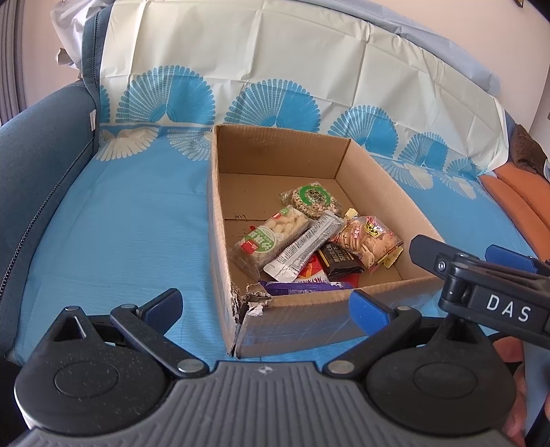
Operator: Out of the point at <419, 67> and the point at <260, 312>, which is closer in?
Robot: the point at <260, 312>
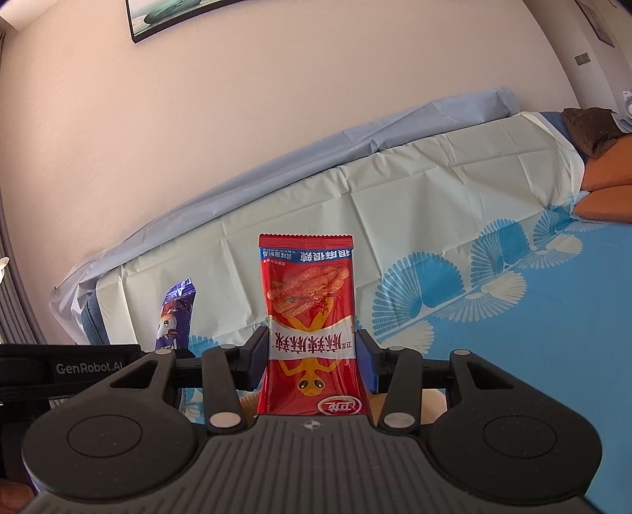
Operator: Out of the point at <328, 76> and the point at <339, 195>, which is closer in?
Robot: the point at <339, 195>
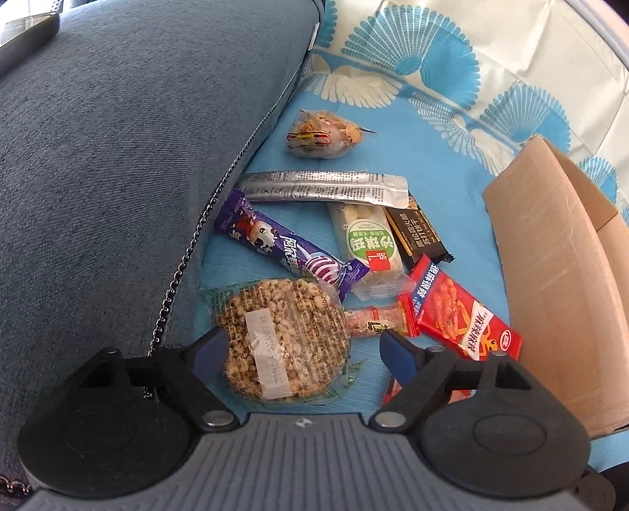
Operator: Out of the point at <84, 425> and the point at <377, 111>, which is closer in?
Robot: the point at <84, 425>
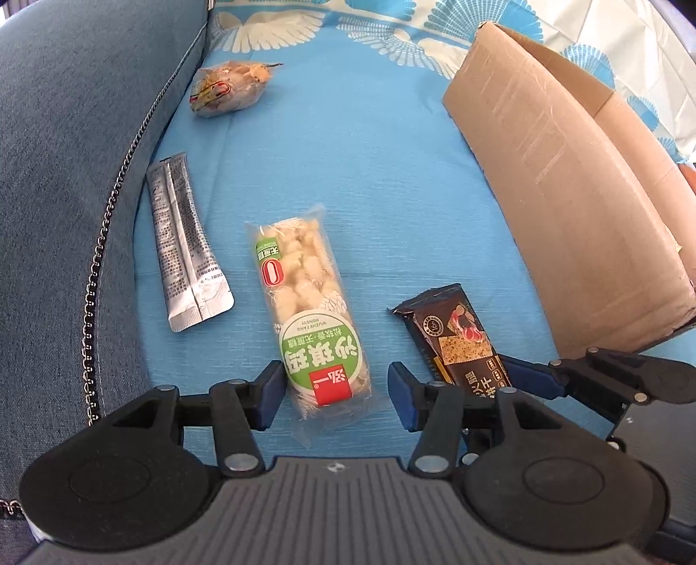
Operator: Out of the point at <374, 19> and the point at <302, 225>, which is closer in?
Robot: the point at <302, 225>
